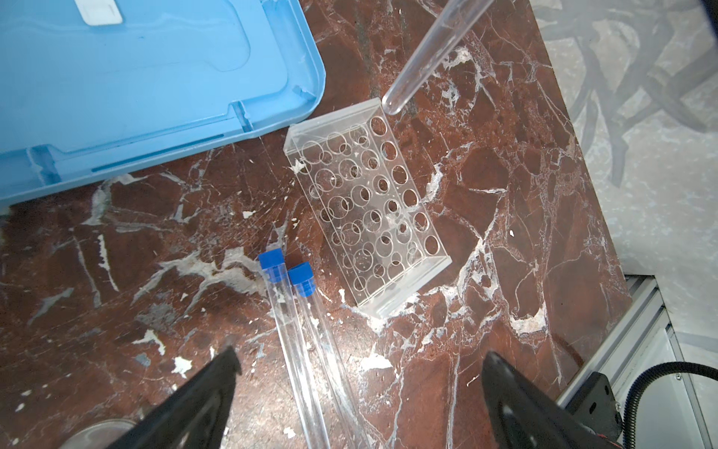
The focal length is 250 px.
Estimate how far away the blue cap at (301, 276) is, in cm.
16.9
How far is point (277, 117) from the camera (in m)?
0.189
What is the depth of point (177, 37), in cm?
16.8
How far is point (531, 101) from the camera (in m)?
0.331
